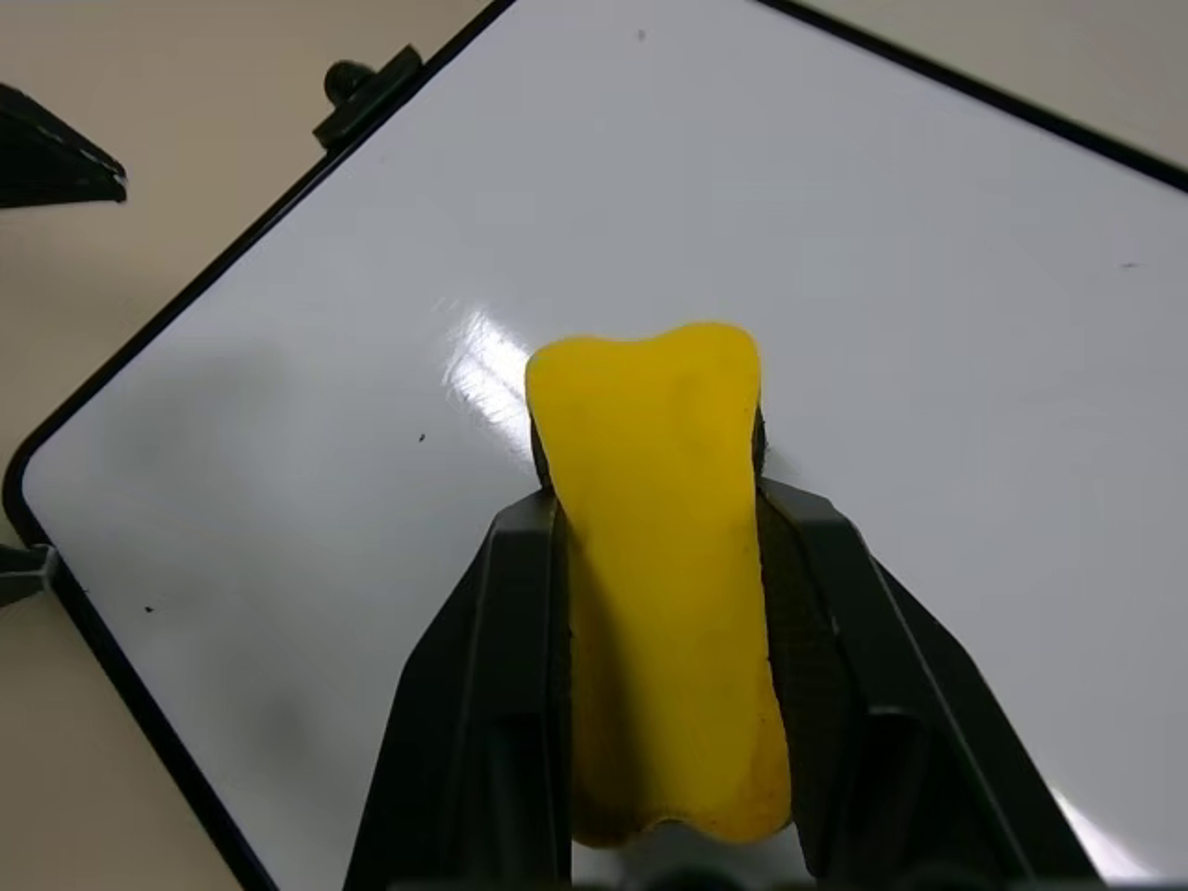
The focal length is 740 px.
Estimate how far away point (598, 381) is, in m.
0.103
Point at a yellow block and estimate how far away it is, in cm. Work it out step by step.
Position in the image: (663, 557)
Edge pixels: (639, 341), (675, 820)
Apparent size = √((675 - 639)² + (820 - 341)²) = 480 px
Actual size ≈ 6.2 cm
Depth = focal length × actual size / apparent size = 740 × 6.2 / 480 = 9.6 cm
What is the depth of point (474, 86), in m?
0.158
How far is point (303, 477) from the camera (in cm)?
13.0
